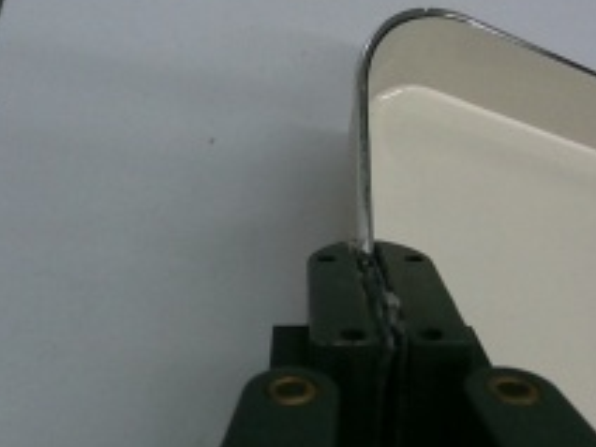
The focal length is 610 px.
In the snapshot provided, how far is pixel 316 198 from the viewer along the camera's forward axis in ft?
0.537

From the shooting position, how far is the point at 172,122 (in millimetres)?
164

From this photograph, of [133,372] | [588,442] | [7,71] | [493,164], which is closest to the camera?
[588,442]

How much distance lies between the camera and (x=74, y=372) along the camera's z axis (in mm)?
131

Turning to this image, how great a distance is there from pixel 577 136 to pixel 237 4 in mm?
117

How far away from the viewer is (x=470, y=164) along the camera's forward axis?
18.6 cm

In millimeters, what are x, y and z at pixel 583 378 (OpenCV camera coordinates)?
(80, 43, 166)

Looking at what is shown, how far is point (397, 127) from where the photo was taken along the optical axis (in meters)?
0.184

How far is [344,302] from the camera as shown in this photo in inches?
3.50

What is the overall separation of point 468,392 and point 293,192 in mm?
99

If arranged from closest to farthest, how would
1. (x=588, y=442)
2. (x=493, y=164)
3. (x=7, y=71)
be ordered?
(x=588, y=442) < (x=7, y=71) < (x=493, y=164)

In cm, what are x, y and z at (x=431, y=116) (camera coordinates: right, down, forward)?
(4.1, -3.3, 18.9)

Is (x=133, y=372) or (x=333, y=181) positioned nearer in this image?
(x=133, y=372)

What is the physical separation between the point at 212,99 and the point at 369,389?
0.111 m

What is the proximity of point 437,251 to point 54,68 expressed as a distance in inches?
4.48

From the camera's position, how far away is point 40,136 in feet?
0.505

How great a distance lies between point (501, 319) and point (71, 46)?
0.139m

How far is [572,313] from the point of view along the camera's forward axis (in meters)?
0.174

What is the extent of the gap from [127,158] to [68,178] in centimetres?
1.5

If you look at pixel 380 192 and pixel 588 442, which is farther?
pixel 380 192

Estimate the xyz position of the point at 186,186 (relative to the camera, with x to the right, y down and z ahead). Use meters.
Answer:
(-0.028, -0.009, 0.157)

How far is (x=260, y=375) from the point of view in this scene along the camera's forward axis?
7.5 cm

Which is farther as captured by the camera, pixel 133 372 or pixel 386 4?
pixel 386 4
